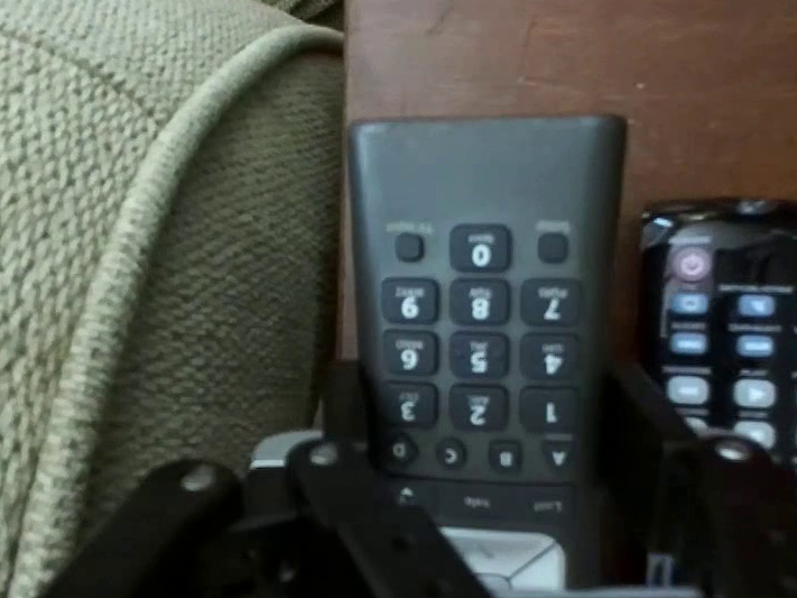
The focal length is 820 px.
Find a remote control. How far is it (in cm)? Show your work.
Position in the image: (482, 343)
Edges: (359, 355), (606, 350)
Apparent size = √((606 - 359)² + (355 - 350)²) = 247 px
True size ≈ 4.6 cm
Depth = focal length · true size / apparent size = 820 · 4.6 / 247 = 15.3 cm
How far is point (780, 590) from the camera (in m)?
0.088
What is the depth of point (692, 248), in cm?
19.1
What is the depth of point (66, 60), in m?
0.175
